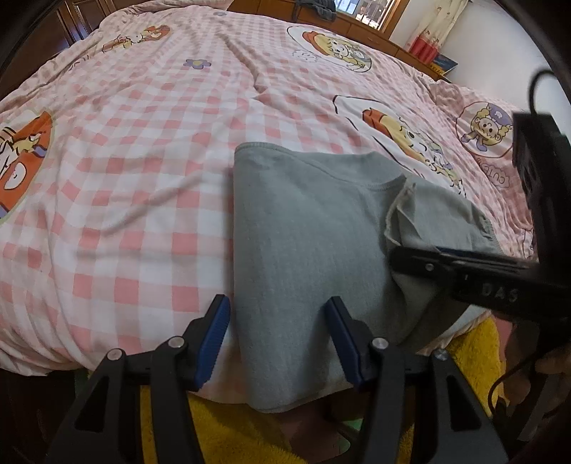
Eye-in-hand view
> Which one is closer to the lens, the spot at pixel (224, 122) or the spot at pixel (414, 121), in this image?
Pretty sure it's the spot at pixel (224, 122).
> Which one is less deep in the scene, the spot at pixel (375, 177) or the big bed at (150, 150)? Write 'None' for anything that's not in the picture.
Looks like the big bed at (150, 150).
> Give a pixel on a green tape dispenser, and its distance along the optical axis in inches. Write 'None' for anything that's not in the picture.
None
> From this vantage point, how far off is the spot at pixel (311, 308)? Round it.
It's 5 inches away.
